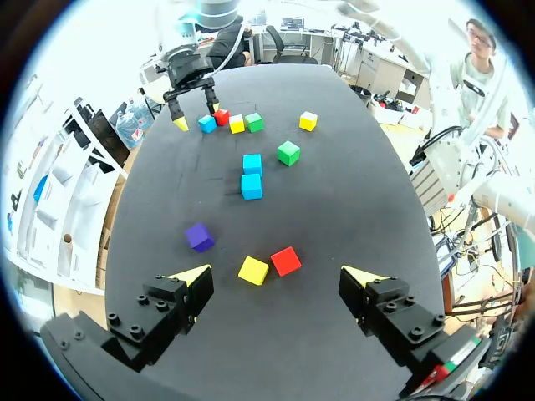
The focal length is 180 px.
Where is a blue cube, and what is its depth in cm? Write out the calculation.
Location: (252, 181)
Opposite edges: (250, 175), (252, 199)
Size in pixels = √((252 - 250)² + (199 - 175)²) = 24 px
Actual size ≈ 3.9 cm
Depth = focal length × actual size / size in pixels = 180 × 3.9 / 24 = 29.2 cm
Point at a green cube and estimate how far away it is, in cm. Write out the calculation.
Location: (288, 152)
Opposite edges: (280, 161), (296, 145)
Size in pixels = √((296 - 280)² + (161 - 145)²) = 23 px
Actual size ≈ 4.0 cm
Depth = focal length × actual size / size in pixels = 180 × 4.0 / 23 = 31.3 cm
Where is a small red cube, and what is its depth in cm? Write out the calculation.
Location: (287, 262)
Opposite edges: (275, 267), (297, 255)
Size in pixels = √((297 - 275)² + (267 - 255)²) = 25 px
Actual size ≈ 3.2 cm
Depth = focal length × actual size / size in pixels = 180 × 3.2 / 25 = 23.0 cm
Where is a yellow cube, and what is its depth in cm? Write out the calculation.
Location: (253, 271)
Opposite edges: (241, 265), (265, 276)
Size in pixels = √((265 - 241)² + (276 - 265)²) = 26 px
Actual size ≈ 3.3 cm
Depth = focal length × actual size / size in pixels = 180 × 3.3 / 26 = 22.8 cm
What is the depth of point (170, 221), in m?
0.28
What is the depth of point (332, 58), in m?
1.84
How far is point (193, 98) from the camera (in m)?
0.48
